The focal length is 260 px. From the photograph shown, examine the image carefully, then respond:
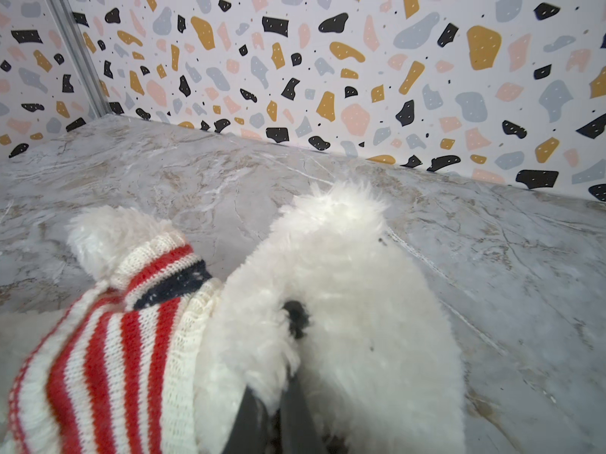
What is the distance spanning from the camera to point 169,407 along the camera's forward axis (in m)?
0.100

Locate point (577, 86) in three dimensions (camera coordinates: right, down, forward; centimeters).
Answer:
(39.9, -19.4, 42.6)

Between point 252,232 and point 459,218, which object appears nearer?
point 252,232

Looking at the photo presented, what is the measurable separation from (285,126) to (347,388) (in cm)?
56.2

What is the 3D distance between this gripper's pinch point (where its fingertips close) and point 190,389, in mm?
34

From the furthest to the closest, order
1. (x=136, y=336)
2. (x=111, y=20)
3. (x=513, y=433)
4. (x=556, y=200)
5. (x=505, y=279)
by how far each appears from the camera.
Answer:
(x=111, y=20), (x=556, y=200), (x=505, y=279), (x=513, y=433), (x=136, y=336)

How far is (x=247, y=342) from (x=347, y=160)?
19.15 inches

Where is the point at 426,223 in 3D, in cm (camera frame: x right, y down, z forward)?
(17.9, -0.6, 40.3)

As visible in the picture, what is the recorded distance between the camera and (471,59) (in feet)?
1.427

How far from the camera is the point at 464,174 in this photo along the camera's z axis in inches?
21.15

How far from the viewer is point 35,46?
50.5 centimetres

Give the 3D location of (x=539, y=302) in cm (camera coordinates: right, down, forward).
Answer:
(26.0, 7.8, 31.9)

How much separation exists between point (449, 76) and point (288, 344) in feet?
1.714

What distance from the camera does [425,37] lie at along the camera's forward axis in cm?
43.2

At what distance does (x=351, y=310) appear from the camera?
9.3cm

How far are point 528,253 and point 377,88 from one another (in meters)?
0.337

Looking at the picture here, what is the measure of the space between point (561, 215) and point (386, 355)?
507 millimetres

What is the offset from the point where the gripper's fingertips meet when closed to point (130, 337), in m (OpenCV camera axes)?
(-0.069, -0.001, 0.018)

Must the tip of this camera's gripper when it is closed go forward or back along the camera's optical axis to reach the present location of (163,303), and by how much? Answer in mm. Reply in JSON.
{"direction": "forward", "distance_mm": 26}

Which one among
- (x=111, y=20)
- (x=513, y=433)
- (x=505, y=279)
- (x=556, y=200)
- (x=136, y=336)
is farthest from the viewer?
(x=111, y=20)

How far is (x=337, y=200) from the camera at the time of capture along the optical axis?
132 millimetres

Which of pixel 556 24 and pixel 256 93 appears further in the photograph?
pixel 256 93

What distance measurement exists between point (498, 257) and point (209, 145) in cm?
53.2

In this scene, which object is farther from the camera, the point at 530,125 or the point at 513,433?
the point at 530,125

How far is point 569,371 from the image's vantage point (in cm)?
26.7

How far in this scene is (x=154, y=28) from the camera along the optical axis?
0.519 meters

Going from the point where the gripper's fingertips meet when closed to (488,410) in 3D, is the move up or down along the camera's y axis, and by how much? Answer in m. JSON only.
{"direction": "down", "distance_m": 0.094}
